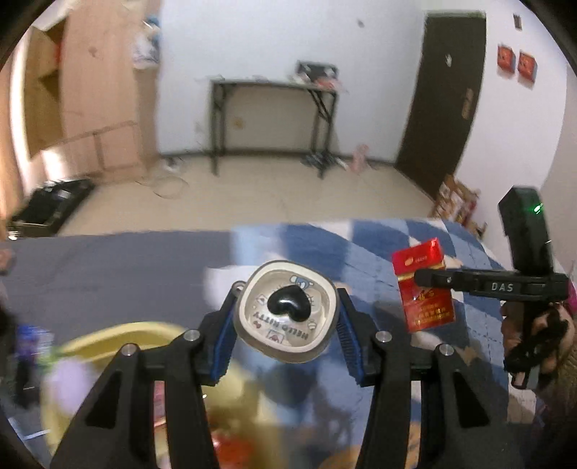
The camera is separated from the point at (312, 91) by 57.2in.
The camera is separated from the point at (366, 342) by 3.0in.
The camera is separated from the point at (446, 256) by 14.5in.
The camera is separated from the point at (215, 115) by 50.5in.
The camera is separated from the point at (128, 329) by 7.1in.
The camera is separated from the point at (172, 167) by 59.2in.
